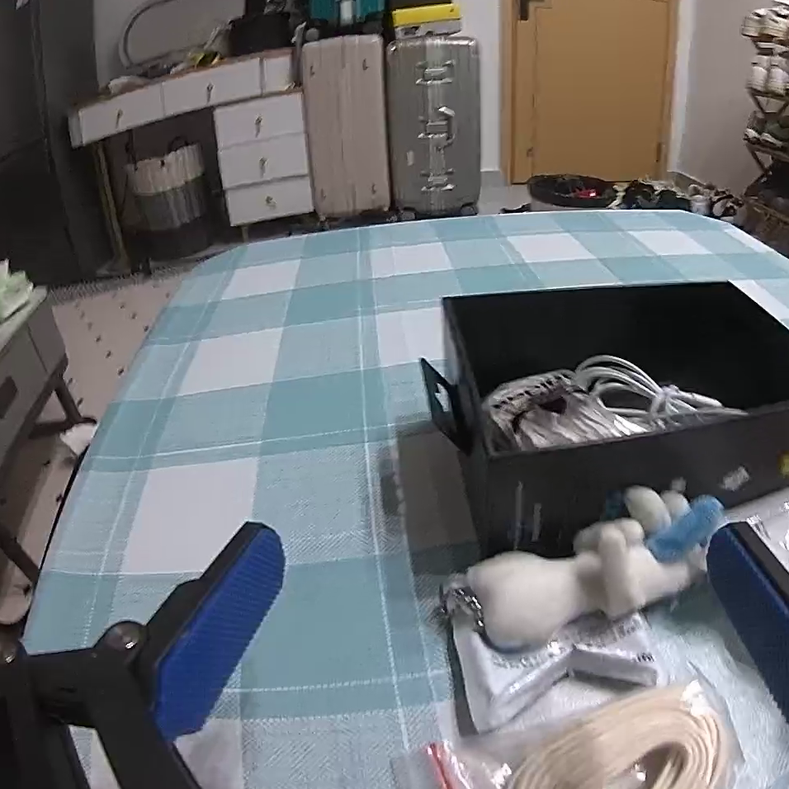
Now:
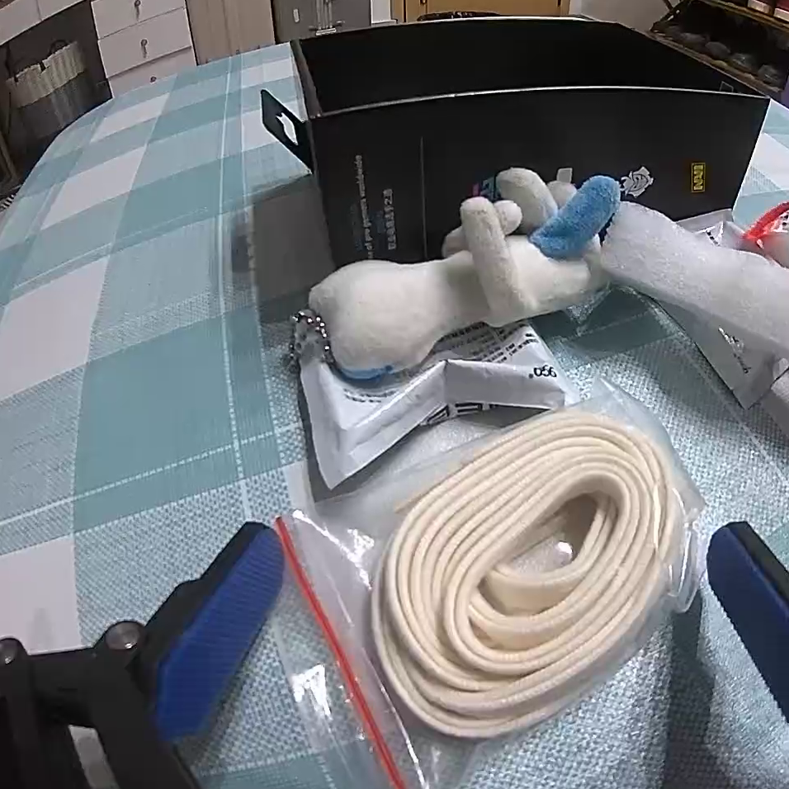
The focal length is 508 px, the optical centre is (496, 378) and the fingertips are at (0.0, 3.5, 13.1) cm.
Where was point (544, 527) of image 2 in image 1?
[630, 770]
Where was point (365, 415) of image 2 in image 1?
[509, 683]
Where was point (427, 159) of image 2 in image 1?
[574, 485]
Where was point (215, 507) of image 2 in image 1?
[376, 725]
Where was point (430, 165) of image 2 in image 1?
[575, 489]
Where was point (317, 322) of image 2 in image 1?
[473, 601]
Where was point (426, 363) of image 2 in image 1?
[555, 638]
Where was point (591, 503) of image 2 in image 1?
[664, 754]
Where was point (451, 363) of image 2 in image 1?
[576, 648]
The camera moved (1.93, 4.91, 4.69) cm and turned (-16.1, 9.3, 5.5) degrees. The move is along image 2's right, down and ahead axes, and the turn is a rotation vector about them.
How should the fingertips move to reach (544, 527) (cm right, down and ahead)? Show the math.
Same point in image 1: (630, 770)
Lens distortion: too large to triangulate
Estimated depth ≈ 11.6 cm
Right of the camera = (x - centre x) * depth / focal length = (544 - 496) * 11.6 / 508 = 1.1 cm
Down from the camera = (y - centre y) * depth / focal length = (527 - 378) * 11.6 / 508 = 3.4 cm
Offset = (right, down, depth) - fingertips = (1.1, 3.4, 11.6) - (0.0, 3.5, 13.1) = (1.1, -0.1, -1.5) cm
Between the fingers? yes
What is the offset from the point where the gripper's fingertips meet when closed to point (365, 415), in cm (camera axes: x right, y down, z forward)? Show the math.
Same point in image 1: (509, 683)
Lens distortion: too large to triangulate
Estimated depth ≈ 12.6 cm
Right of the camera = (x - centre x) * depth / focal length = (365 - 496) * 12.6 / 508 = -3.2 cm
Down from the camera = (y - centre y) * depth / focal length = (415 - 378) * 12.6 / 508 = 0.9 cm
Offset = (right, down, depth) - fingertips = (-3.2, 0.9, 12.6) - (0.0, 3.5, 13.1) = (-3.2, -2.6, -0.5) cm
Between the fingers? no
